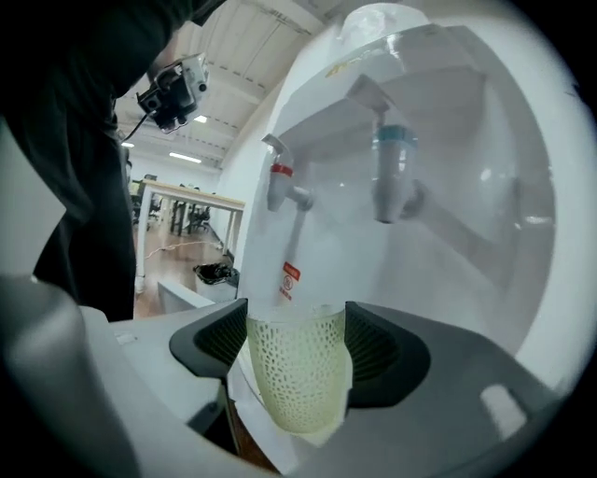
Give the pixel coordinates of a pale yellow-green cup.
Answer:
[297, 374]

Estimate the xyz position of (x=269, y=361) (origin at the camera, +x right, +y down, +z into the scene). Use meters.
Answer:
(-0.018, 0.078, 0.069)

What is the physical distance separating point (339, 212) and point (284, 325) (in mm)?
107

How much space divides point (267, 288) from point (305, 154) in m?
0.207

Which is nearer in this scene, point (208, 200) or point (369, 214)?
point (369, 214)

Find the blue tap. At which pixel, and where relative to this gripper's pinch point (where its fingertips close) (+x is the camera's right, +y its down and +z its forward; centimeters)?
[392, 173], offset (5.1, -8.2, -5.1)

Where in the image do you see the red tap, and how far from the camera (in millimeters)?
(281, 182), 138 millimeters

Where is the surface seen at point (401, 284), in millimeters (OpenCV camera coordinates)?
(73, 34, 84)

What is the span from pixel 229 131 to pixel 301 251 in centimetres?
469.7

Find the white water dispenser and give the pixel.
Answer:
(438, 234)

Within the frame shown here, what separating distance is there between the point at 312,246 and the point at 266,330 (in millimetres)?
100

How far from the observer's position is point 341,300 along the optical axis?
119 mm

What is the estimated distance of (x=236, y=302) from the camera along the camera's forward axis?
0.262 feet

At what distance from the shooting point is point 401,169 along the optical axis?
53 mm

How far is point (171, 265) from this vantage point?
4.277 feet

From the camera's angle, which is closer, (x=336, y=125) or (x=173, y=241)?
(x=336, y=125)

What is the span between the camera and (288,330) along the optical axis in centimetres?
7.2

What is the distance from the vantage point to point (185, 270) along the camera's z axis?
4.408 feet

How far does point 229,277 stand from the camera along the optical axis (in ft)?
2.143

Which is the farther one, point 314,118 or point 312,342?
point 314,118

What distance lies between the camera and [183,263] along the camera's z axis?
1.468 meters
